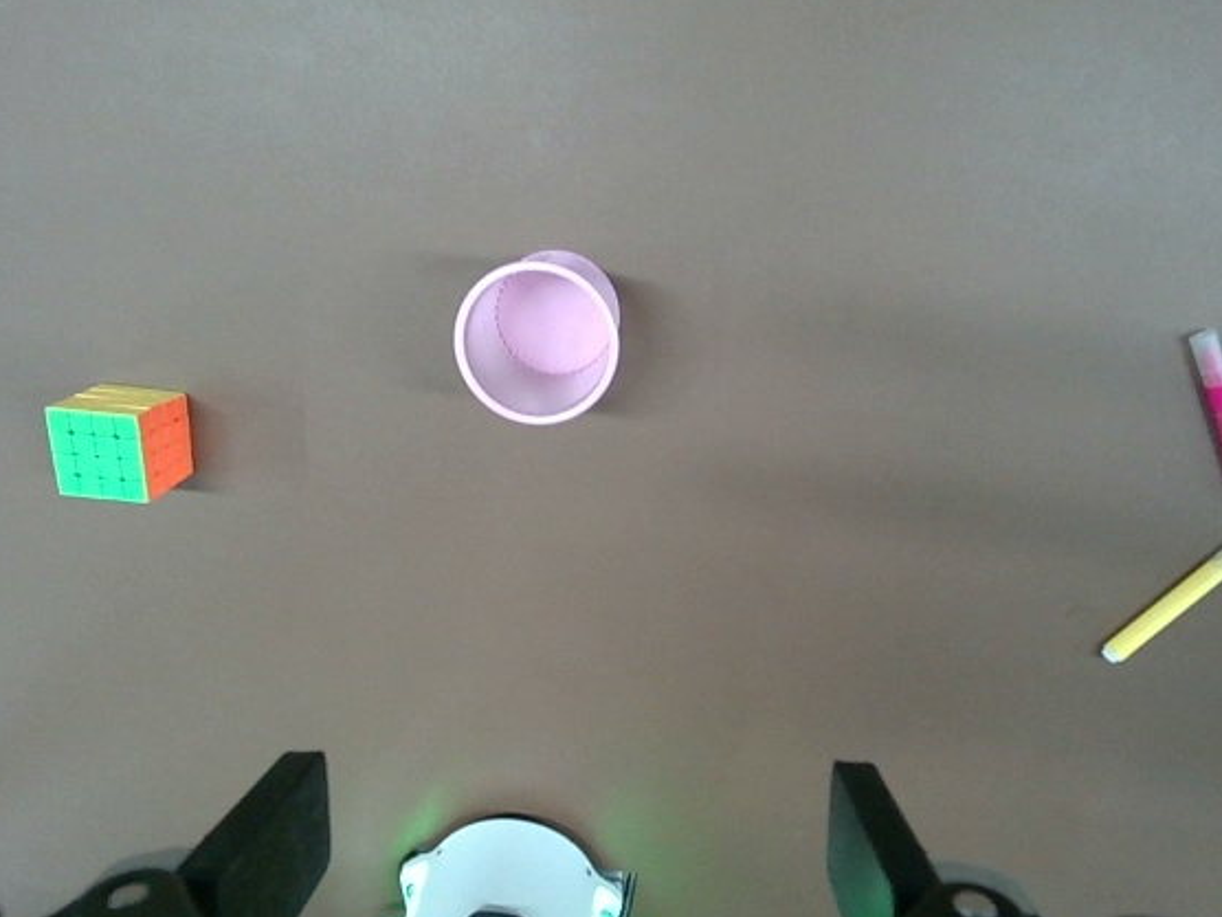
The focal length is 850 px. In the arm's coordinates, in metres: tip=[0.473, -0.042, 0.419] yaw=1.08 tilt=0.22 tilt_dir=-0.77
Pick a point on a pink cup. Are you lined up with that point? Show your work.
Pink cup: at (537, 341)
Going straight down, the gripper lands at: (654, 396)
Error right in the picture ≈ -0.076 m
Error up in the picture ≈ 0.038 m
Picture right, in the arm's axes = (cos(yaw), sin(yaw)) = (cos(1.08), sin(1.08)) = (0.471, 0.882)
Picture up, in the arm's axes = (-sin(yaw), cos(yaw)) = (-0.882, 0.471)
Move = error right × picture right + error up × picture up = -0.076 × (0.471, 0.882) + 0.038 × (-0.882, 0.471) = (-0.069, -0.049) m
Goal = tip + move = (0.473, -0.042) + (-0.069, -0.049) = (0.404, -0.091) m
Length of the move = √((-0.069)² + (-0.049)²) = 0.085 m
Lined up (within 0.02 m)? 0.085 ≥ 0.02, so no
